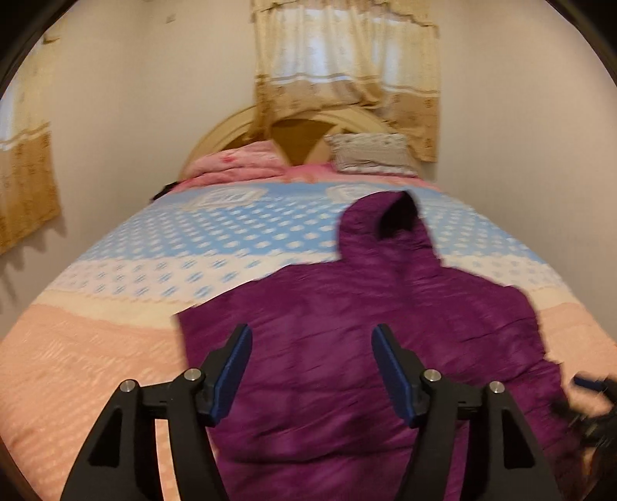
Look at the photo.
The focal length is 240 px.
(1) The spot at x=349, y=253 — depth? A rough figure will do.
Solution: 44 cm
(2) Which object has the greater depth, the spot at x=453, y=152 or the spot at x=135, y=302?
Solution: the spot at x=453, y=152
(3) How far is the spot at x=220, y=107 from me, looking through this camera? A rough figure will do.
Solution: 140 cm
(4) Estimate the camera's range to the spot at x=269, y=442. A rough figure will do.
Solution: 16 cm
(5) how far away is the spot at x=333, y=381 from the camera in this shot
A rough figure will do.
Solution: 22 cm
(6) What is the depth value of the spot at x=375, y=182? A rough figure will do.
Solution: 118 cm
